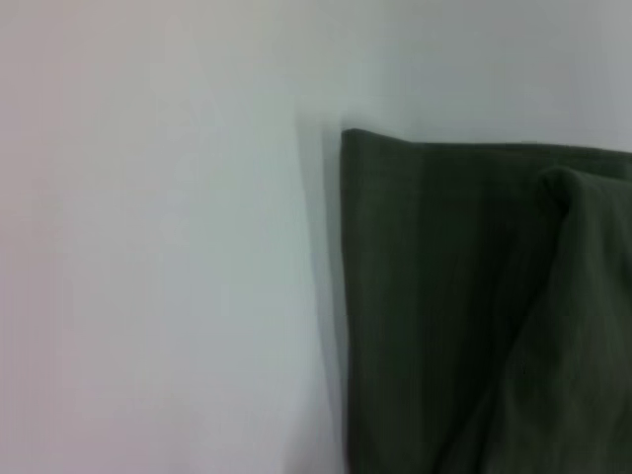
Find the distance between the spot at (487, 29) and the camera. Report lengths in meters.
Looks like 0.251m.

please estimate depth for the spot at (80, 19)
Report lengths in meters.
Roughly 0.185m.

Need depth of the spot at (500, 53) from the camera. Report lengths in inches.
Depth: 10.0in.

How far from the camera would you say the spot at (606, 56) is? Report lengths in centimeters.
Its depth is about 27.5cm.

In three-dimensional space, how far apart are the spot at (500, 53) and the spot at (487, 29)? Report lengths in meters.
Straight line: 0.012m.

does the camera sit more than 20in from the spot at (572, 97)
no

